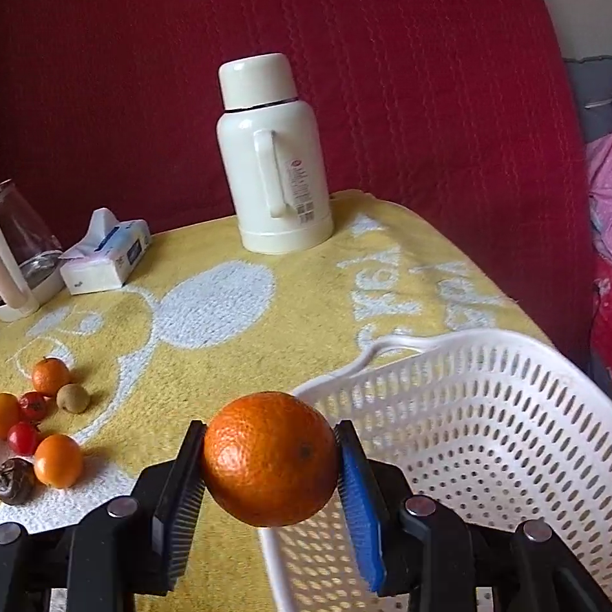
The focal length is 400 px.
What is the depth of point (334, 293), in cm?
38.5
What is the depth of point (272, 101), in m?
0.40
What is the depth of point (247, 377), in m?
0.32
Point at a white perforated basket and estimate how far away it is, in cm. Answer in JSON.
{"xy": [492, 427], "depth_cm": 20.5}
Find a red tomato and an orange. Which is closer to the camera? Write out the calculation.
Red tomato: pixel (22, 439), depth: about 27.9 cm
Orange: pixel (270, 450), depth: about 9.6 cm
Comparison: 9.6 < 27.9
Closer: orange
